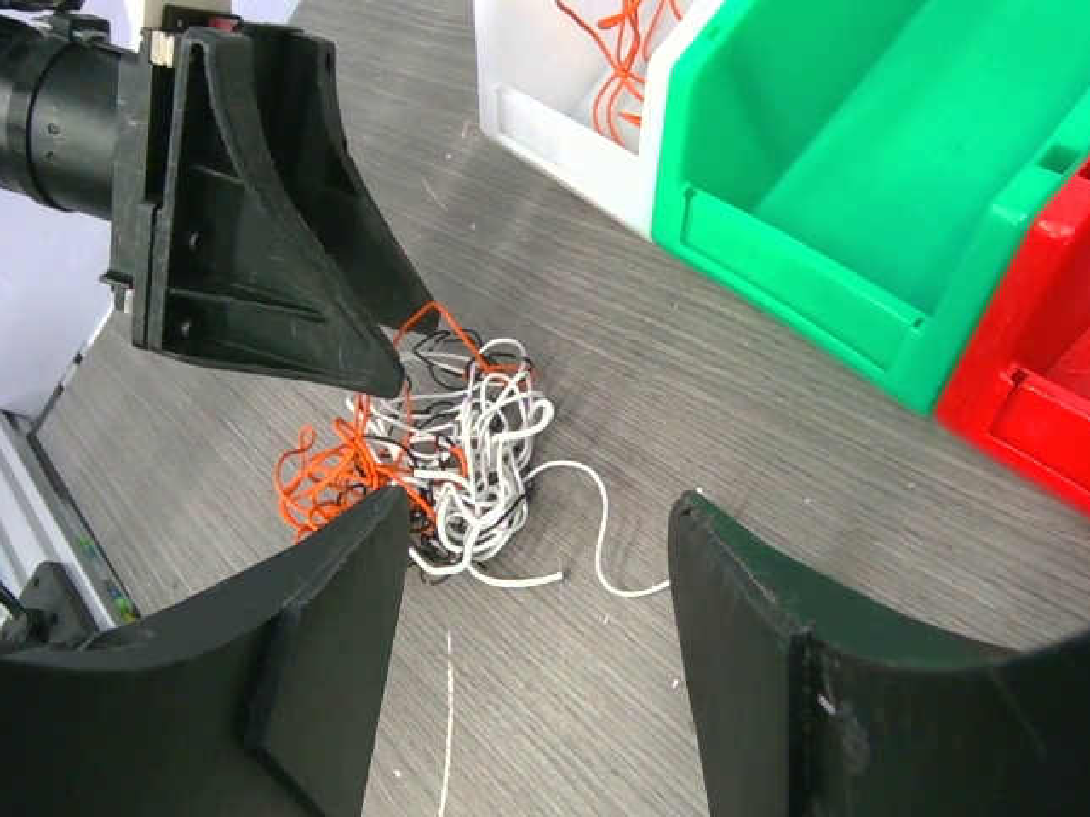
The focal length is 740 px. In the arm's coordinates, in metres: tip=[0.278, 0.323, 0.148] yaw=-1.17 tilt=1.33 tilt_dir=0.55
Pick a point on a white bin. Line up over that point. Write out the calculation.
White bin: at (544, 68)
Going straight down, the gripper lands at: (731, 604)
Offset right in the image: about -0.049 m
Offset up in the image: about 0.239 m
Image right, in the arm's axes = (cos(yaw), sin(yaw)) = (cos(-1.17), sin(-1.17)) = (0.390, -0.921)
Image up, in the arm's axes = (-sin(yaw), cos(yaw)) = (0.921, 0.390)
Move = offset right * image right + offset up * image up = -0.049 * (0.390, -0.921) + 0.239 * (0.921, 0.390) = (0.201, 0.138) m
New position = tip + move = (0.278, 0.323) + (0.201, 0.138) = (0.479, 0.461) m
Length of the move = sqrt(0.201^2 + 0.138^2) = 0.244 m
Already lined up (within 0.02 m)? 0.244 >= 0.02, so no
